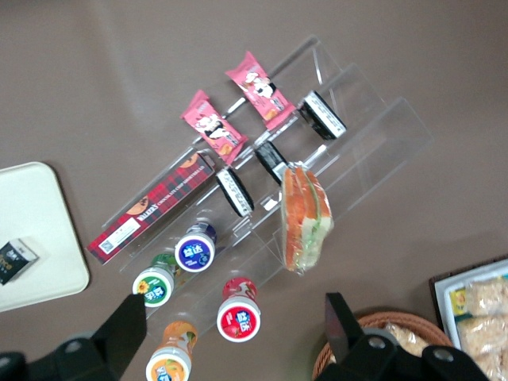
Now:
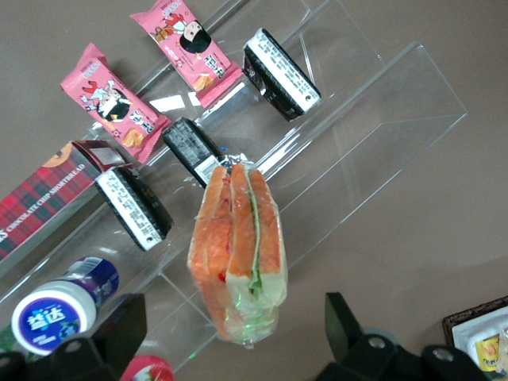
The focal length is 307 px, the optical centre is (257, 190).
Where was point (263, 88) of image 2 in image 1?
[311, 122]
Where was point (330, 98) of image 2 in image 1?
[350, 122]
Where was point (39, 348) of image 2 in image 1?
[188, 267]
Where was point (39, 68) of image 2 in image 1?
[159, 102]
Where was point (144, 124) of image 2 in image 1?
[232, 140]
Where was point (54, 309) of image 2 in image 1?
[197, 246]
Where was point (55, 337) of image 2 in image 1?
[196, 262]
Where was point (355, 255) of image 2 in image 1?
[366, 231]
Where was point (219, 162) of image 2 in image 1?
[287, 165]
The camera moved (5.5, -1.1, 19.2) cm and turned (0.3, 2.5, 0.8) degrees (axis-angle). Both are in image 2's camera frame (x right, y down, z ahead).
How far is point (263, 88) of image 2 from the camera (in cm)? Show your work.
In image 1: (311, 122)
Lens distortion: small
With the camera's turn undone = (311, 122) rotated by (-0.3, -2.5, -0.8) degrees = (296, 123)
Shift in y = 123 − 88 = 35 px
Pixels from centre = 123 − 190 = -67 px
Depth = (focal length × move down − pixels from centre × move ahead) ÷ shift = (307 × (-1.1) − (-67) × 19.2) ÷ 35 = (-337.7 − (-1286.4)) ÷ 35 = 948.7 ÷ 35 = 27.1 cm
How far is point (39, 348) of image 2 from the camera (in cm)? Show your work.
In image 1: (188, 267)
Lens distortion: small
With the camera's turn undone = (188, 267) rotated by (-0.3, -2.5, -0.8) degrees = (175, 271)
Shift in x = 175 − 39 = 136 px
Pixels from centre = 175 − 257 = -82 px
Depth = (focal length × move right − pixels from centre × move ahead) ÷ shift = (307 × 5.5 − (-82) × 19.2) ÷ 136 = (1688.5 − (-1574.4)) ÷ 136 = 3262.9 ÷ 136 = 24.0 cm
